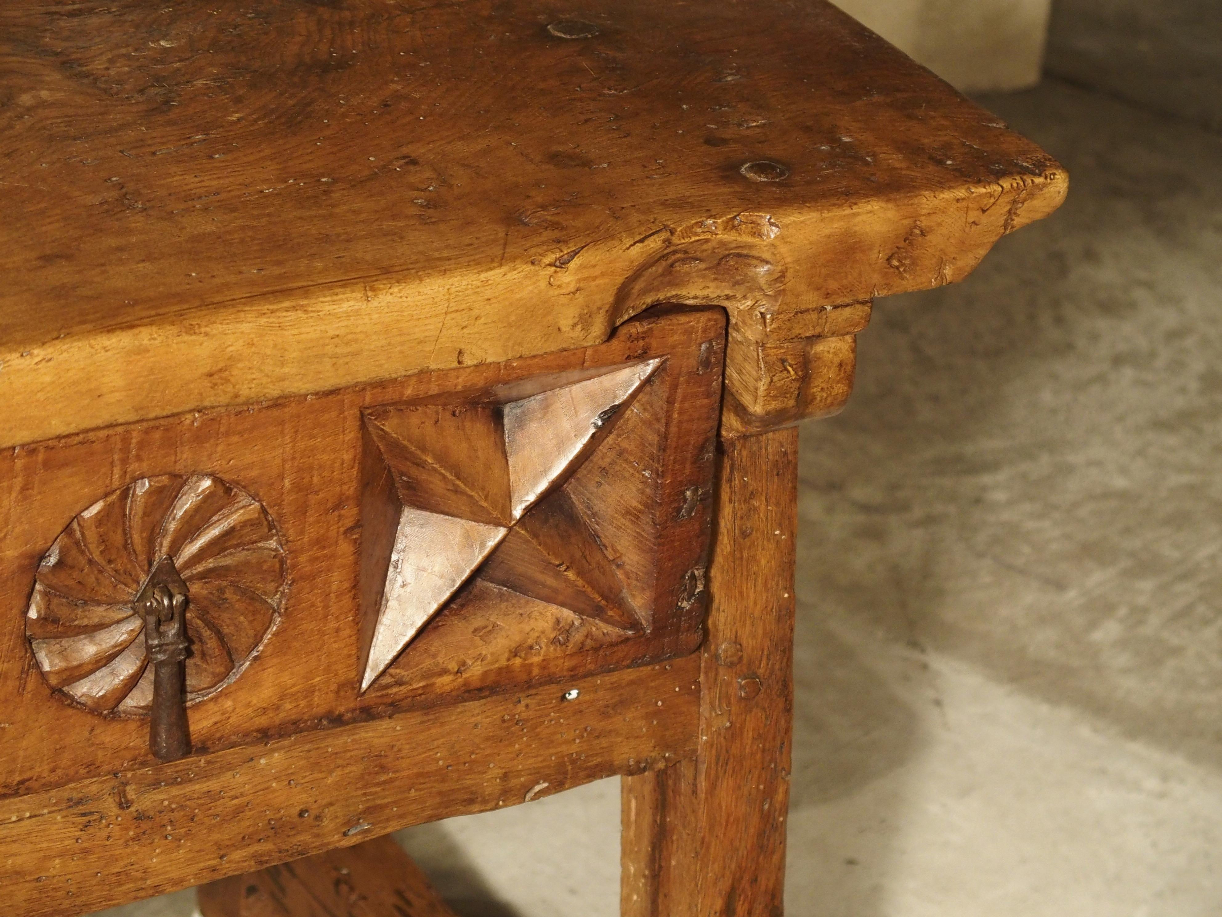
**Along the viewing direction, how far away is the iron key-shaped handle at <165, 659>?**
101.4 centimeters

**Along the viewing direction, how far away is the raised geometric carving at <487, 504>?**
105.5 centimeters

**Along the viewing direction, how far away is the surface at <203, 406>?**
97.0 centimeters

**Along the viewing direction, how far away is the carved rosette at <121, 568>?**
100.5 centimeters

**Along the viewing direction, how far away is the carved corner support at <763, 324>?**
106.2 centimeters

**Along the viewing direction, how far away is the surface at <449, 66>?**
117.6 centimeters

